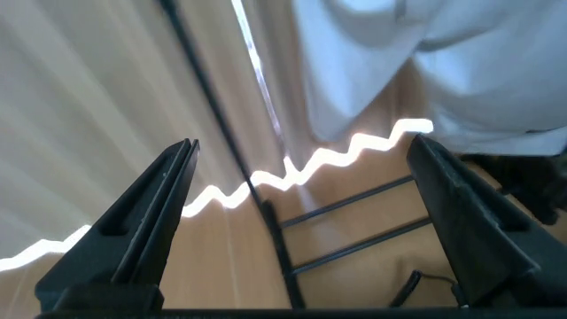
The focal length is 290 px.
Q: Depth check: is the point at 91,199 in front of the point at 143,133 from the camera's point of view? True or false?
A: false
Q: Between the point at 347,151 and the point at 236,66, which is at greater depth? Reply in plain English.
A: Measured from the camera, the farther of the point at 347,151 and the point at 236,66 is the point at 347,151.
Q: How distant is the point at 143,133 from the point at 347,151? Reply in plain English.
A: The actual distance between the point at 347,151 and the point at 143,133 is close to 26.2 inches.
Q: What's the z-distance of the point at 254,19 from the camera? Reply in plain English.
A: Seen from the camera, the point at 254,19 lies at a depth of 26.1 inches.
Q: How far away from the viewer does the point at 399,252 sit? Reply in plain English.
A: The distance from the camera to the point at 399,252 is 32.2 inches.
Q: How much is the distance from the point at 399,252 to the point at 254,19? Reply in plain English.
A: A straight line from the point at 399,252 to the point at 254,19 would be 28.8 inches long.
Q: how far is the point at 236,66 from the point at 91,199 in real life
Reply in plain English.
A: The real-world distance between the point at 91,199 and the point at 236,66 is approximately 27.0 inches.
Q: Range to the point at 135,146? Reply in plain English.
A: The camera is separated from the point at 135,146 by 32.9 inches.
